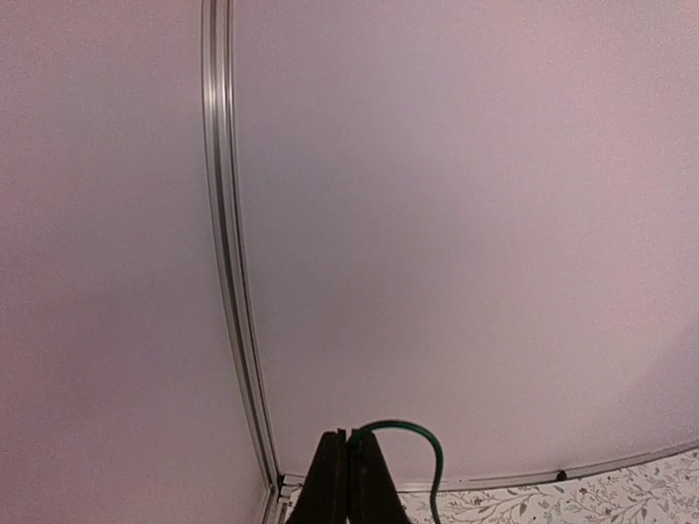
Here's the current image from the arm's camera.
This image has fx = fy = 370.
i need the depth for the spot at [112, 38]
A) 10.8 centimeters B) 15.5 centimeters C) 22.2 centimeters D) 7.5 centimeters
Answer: C
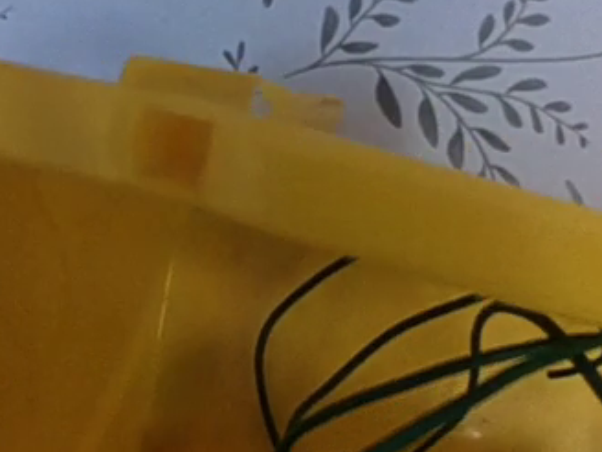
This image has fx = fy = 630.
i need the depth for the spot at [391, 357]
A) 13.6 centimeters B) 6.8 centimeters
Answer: A
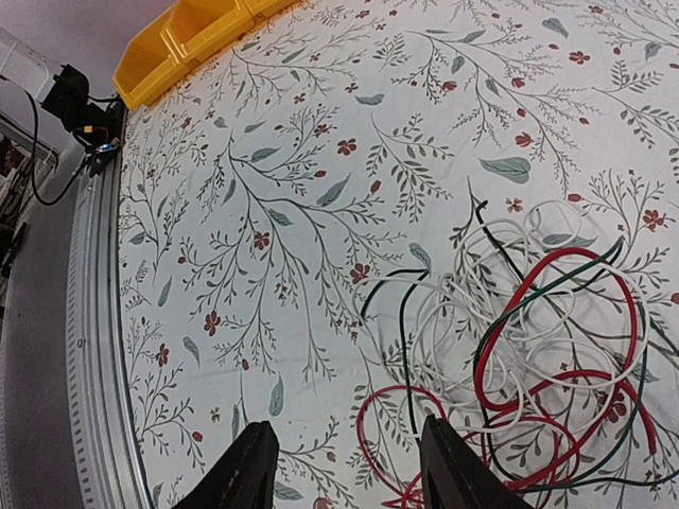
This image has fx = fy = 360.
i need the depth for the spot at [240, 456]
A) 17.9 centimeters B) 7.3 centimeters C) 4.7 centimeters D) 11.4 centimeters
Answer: B
